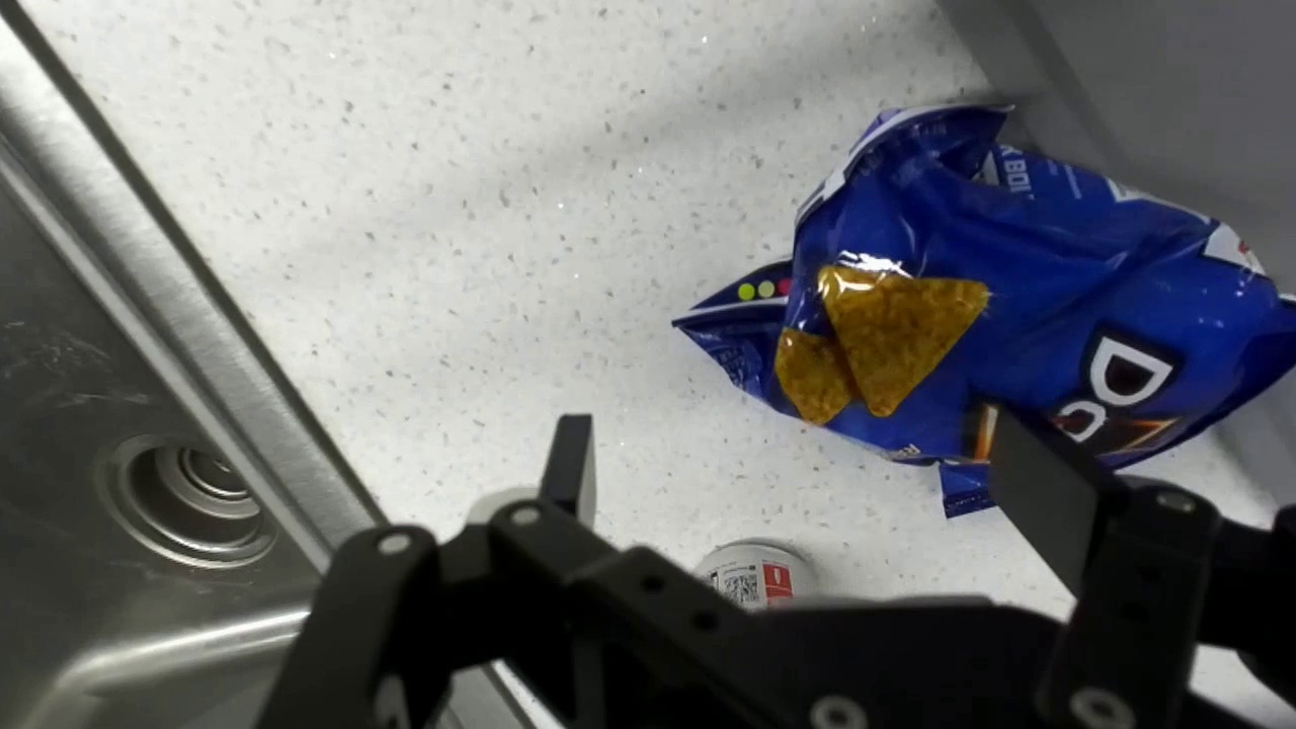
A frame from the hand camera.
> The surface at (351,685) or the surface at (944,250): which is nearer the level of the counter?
surface at (944,250)
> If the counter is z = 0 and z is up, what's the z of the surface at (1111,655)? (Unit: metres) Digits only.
0.176
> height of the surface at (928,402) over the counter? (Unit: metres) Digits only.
0.052
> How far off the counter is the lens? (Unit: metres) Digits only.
0.226
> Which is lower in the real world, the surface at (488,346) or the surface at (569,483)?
surface at (488,346)
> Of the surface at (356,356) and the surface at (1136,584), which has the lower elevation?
surface at (356,356)
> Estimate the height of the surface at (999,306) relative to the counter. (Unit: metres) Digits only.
0.055
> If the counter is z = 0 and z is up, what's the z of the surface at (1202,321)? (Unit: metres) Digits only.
0.047
